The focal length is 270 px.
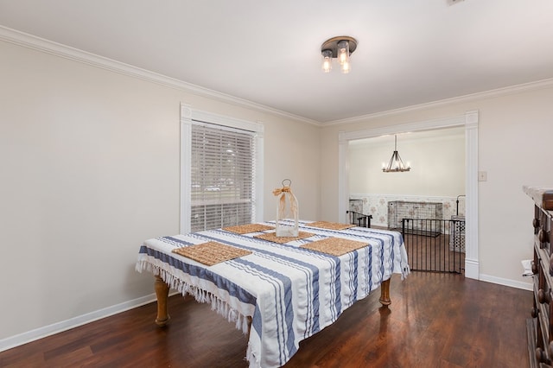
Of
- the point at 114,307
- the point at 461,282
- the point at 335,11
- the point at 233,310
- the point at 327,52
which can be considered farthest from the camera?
the point at 461,282

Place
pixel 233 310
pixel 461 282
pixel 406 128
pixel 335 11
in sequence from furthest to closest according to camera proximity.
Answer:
pixel 406 128 → pixel 461 282 → pixel 335 11 → pixel 233 310

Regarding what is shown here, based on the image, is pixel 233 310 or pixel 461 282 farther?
pixel 461 282

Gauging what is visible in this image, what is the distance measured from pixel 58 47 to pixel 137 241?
1.81m

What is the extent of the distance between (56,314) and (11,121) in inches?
62.3

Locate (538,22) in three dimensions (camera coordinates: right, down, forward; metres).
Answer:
(1.79, -1.10, 1.83)

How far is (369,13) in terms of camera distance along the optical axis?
174cm

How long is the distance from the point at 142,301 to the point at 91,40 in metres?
2.41

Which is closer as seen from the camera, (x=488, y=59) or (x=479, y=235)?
(x=488, y=59)

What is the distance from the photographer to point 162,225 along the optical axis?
287 cm

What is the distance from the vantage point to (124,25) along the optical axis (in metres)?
1.90

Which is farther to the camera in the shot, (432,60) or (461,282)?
(461,282)

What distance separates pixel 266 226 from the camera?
271 cm

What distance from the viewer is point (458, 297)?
2.83m

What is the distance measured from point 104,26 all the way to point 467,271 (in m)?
4.58

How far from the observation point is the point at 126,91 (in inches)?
103

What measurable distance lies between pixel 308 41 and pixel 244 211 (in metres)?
2.37

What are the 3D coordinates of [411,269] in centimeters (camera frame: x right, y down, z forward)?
(190, 121, 376)

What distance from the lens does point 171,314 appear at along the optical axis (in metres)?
2.50

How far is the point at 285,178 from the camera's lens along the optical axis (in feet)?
14.0

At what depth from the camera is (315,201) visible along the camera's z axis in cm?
488

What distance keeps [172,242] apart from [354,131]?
11.5 ft

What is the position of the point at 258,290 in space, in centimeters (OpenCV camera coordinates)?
(-8, 48, 120)
